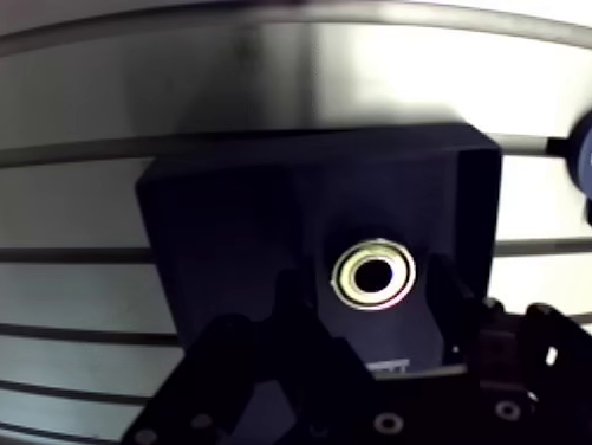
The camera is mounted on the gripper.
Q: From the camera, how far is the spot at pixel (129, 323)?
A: approximately 21.2 cm
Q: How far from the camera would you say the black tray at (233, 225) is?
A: approximately 17.8 cm
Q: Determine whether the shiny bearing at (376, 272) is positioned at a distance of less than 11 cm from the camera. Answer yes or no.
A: no
